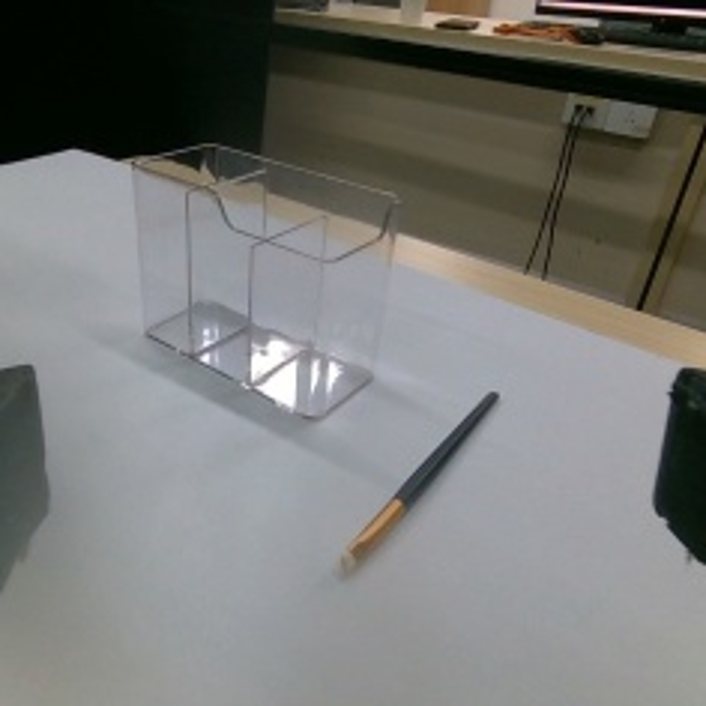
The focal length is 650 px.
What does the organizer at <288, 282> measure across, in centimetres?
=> Roughly 13.4 centimetres
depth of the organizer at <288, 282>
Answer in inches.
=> Roughly 11.3 inches
